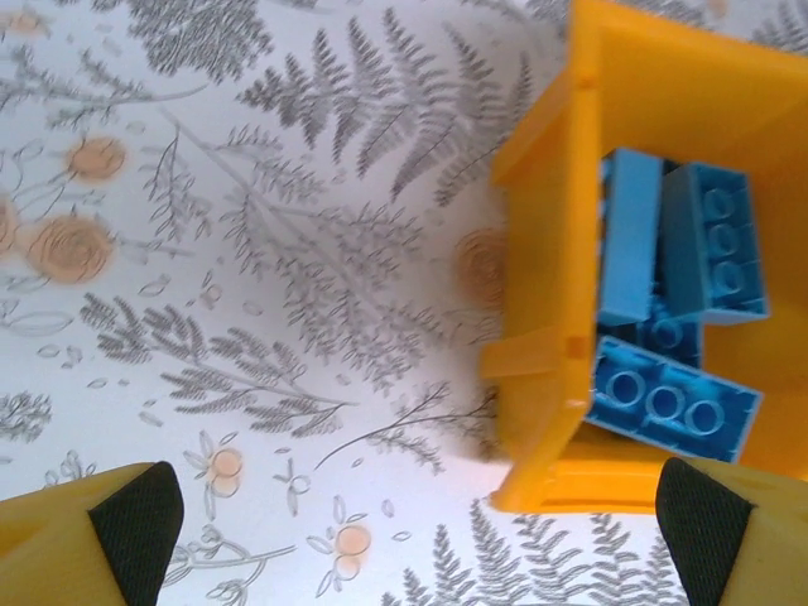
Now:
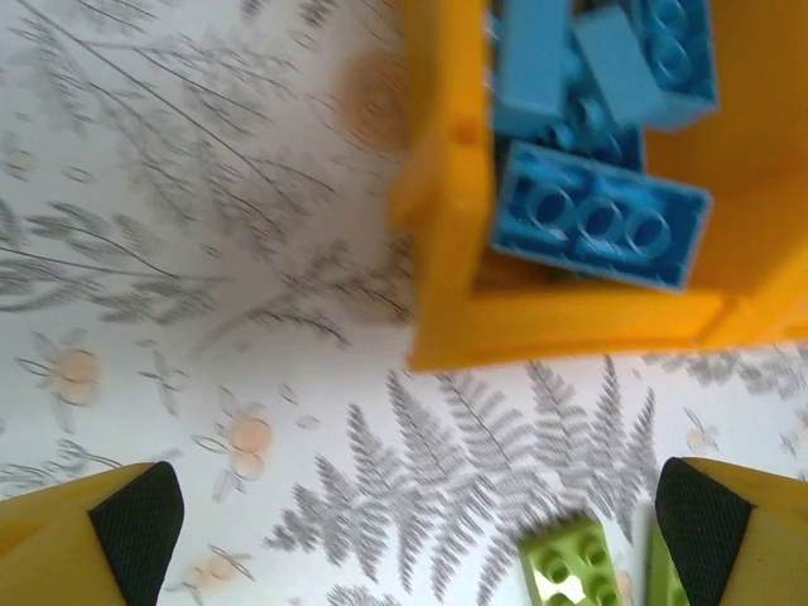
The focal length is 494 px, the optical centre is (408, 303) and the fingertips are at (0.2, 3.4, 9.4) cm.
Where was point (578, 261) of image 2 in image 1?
[646, 435]
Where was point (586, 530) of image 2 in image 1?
out of view
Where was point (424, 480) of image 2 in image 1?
[491, 602]
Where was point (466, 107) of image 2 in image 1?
[580, 326]
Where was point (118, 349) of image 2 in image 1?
[260, 453]
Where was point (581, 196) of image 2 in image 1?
[650, 379]
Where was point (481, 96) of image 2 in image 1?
[590, 310]
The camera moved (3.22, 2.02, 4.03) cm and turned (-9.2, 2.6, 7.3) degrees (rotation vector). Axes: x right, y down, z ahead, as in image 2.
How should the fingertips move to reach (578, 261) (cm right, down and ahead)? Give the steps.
Same point in image 1: (646, 435)
Lens distortion: small
Without the rotation = (646, 435) rotated by (9.2, -2.6, -7.3) degrees = (623, 323)
Shift in y = 323 − 261 = 62 px
Pixels from centre = 323 − 303 = 20 px
Depth = (focal length × move down − pixels from centre × move ahead) ÷ shift = (494 × 2.02 − 20 × 4.03) ÷ 62 = (997.88 − 80.6) ÷ 62 = 917.28 ÷ 62 = 14.8 cm
Right of the camera = (x − centre x) × depth ÷ focal length = (578 − 408) × 14.8 ÷ 494 = 5.1 cm
Down from the camera = (y − centre y) × depth ÷ focal length = (261 − 303) × 14.8 ÷ 494 = -1.3 cm
Offset = (right, down, depth) − fingertips = (5.1, -1.3, 14.8) − (0.2, 3.4, 9.4) = (4.9, -4.7, 5.4) cm
Between the fingers? no
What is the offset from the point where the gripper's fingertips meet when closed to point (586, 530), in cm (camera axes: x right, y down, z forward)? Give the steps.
Same point in image 1: out of view, so can't triangulate
Estimated depth ≈ 18.2 cm
Right of the camera = (x − centre x) × depth ÷ focal length = (586 − 408) × 18.2 ÷ 494 = 6.6 cm
Down from the camera = (y − centre y) × depth ÷ focal length = (530 − 303) × 18.2 ÷ 494 = 8.4 cm
Offset = (right, down, depth) − fingertips = (6.6, 8.4, 18.2) − (0.2, 3.4, 9.4) = (6.4, 5.0, 8.8) cm
Between the fingers? no
